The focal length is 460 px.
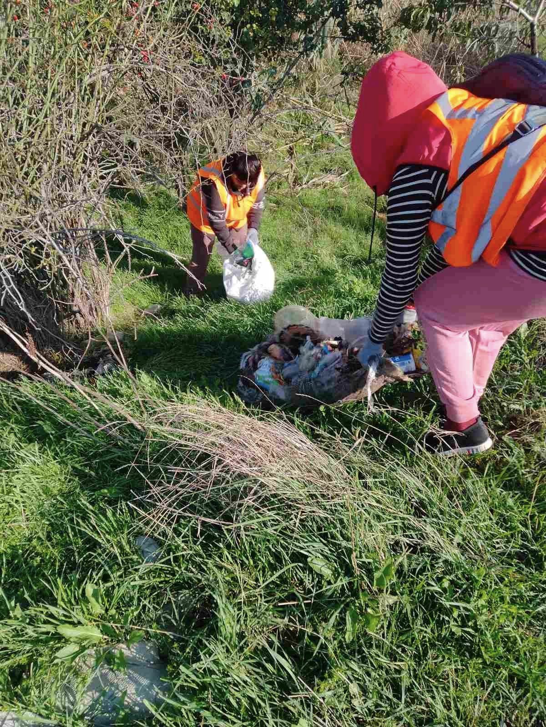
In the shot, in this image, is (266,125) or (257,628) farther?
(266,125)

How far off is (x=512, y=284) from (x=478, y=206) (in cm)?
35

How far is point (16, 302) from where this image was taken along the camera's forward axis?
225cm

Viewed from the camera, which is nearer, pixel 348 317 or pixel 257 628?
pixel 257 628

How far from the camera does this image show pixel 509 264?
171cm

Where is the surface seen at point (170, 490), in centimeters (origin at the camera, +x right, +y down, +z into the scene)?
(-46, 57, 208)

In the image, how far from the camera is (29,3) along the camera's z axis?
2258 millimetres

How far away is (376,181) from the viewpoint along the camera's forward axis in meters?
1.79

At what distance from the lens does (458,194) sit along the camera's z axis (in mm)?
1578

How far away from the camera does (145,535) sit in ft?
6.83

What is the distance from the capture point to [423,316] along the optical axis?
210 cm

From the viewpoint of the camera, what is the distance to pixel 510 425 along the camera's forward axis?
246cm

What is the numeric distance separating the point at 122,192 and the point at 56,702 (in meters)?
5.06

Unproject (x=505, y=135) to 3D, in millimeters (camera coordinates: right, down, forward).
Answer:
(755, -742, 1491)

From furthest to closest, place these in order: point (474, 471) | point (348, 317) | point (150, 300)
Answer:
point (150, 300) → point (348, 317) → point (474, 471)

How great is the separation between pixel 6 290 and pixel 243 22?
123 inches

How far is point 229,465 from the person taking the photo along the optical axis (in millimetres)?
2047

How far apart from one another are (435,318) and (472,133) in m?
0.76

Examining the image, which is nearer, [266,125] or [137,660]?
[137,660]

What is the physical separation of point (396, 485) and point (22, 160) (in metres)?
2.53

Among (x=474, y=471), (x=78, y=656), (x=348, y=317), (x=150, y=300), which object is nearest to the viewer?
(x=78, y=656)

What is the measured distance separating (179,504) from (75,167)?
201 cm

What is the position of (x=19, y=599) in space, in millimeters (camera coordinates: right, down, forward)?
(-1069, 998, 1940)
